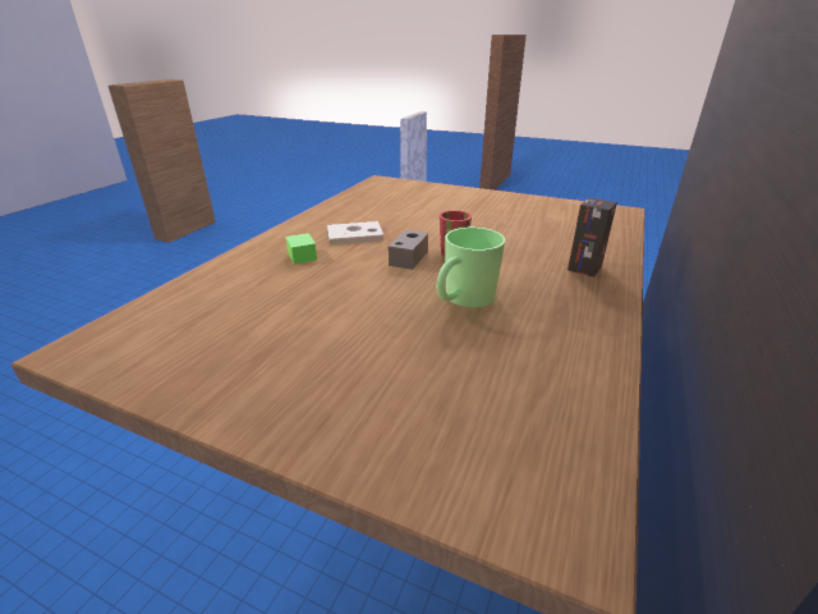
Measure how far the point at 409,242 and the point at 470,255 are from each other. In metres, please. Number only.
0.165
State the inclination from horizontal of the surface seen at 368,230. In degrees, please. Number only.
3
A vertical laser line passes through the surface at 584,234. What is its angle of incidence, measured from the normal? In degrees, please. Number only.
90
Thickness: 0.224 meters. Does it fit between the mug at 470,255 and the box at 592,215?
Nope.
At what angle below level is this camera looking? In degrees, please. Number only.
31
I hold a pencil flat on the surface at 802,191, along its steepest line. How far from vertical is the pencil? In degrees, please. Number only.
0
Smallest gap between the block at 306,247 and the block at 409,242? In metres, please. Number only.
0.114
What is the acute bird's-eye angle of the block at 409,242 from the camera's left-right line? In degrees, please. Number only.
69
